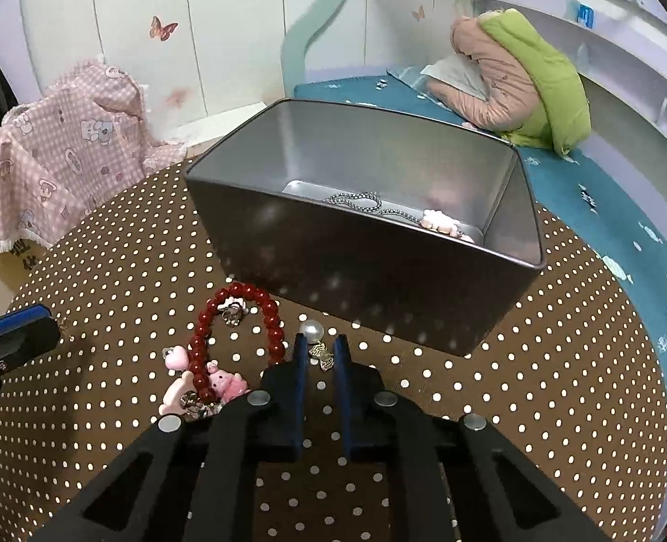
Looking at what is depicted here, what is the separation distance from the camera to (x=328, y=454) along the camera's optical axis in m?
0.101

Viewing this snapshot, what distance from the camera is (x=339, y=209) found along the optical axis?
0.289 ft

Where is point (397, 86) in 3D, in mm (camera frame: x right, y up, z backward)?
(313, 869, -1150)

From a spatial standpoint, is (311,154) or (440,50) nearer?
(311,154)

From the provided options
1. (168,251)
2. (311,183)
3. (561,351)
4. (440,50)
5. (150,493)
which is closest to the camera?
(150,493)

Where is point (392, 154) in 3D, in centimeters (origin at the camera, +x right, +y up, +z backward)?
(3.5, 6.9, -16.0)

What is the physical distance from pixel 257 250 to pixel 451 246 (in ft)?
0.266

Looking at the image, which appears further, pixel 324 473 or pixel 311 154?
pixel 311 154

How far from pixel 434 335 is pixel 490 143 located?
4.13 inches

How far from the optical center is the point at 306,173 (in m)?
0.196

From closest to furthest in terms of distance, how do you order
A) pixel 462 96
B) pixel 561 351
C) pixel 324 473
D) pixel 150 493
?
pixel 150 493, pixel 324 473, pixel 561 351, pixel 462 96

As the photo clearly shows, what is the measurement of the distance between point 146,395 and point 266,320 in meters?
0.075

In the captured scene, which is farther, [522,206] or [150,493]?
[522,206]

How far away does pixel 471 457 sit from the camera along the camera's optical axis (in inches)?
2.10

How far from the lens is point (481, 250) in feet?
0.256

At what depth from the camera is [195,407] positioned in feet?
0.340

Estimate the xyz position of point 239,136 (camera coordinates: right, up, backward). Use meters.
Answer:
(-0.047, 0.069, -0.131)

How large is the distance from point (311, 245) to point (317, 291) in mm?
30

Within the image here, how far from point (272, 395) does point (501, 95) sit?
1137 millimetres

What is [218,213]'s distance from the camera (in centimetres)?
11.4

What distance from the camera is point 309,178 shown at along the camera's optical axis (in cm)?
19.9

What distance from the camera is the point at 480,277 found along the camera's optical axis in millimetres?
86

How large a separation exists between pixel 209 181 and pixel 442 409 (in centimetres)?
13.6
